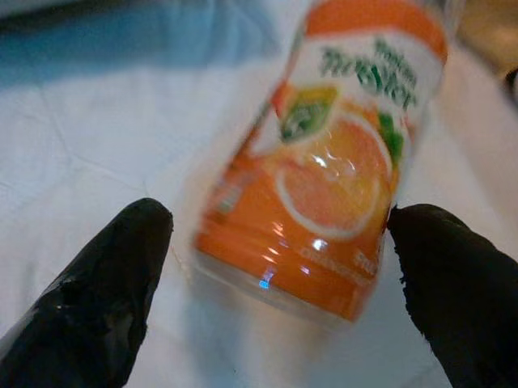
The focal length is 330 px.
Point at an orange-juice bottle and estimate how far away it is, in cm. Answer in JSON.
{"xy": [292, 229], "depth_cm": 8.7}
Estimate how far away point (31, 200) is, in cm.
15.0
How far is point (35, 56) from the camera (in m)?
0.18
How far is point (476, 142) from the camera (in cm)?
14.2
